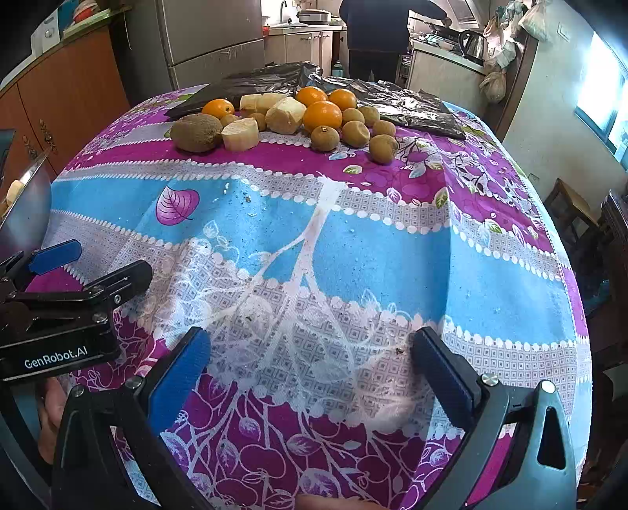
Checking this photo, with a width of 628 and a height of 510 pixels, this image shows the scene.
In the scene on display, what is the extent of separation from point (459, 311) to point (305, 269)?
8.8cm

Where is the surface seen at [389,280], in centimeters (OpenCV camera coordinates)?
(4.2, 1.1, 12.8)

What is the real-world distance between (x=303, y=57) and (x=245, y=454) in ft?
6.537

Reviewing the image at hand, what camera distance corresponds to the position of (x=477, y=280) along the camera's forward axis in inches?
4.96

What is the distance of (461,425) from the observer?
55mm

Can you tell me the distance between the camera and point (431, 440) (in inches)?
3.09

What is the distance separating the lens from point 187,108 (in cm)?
26.2

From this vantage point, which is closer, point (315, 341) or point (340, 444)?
point (340, 444)

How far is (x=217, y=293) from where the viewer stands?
0.119 metres

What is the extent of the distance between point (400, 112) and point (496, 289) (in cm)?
24.4

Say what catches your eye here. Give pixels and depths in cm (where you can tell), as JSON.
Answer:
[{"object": "person", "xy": [382, 28]}, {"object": "big brown fuzzy fruit", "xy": [196, 132], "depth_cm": 18.3}, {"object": "steel plate", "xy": [26, 207]}]

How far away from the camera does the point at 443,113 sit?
26.0 centimetres

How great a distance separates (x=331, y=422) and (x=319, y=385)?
0.062 feet

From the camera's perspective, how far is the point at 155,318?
0.097m

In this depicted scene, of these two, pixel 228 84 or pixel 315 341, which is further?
pixel 228 84

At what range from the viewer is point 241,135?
0.190m

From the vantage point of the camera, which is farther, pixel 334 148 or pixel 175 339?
pixel 334 148

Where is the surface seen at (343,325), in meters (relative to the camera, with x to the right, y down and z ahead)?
(0.015, 0.031, 0.115)
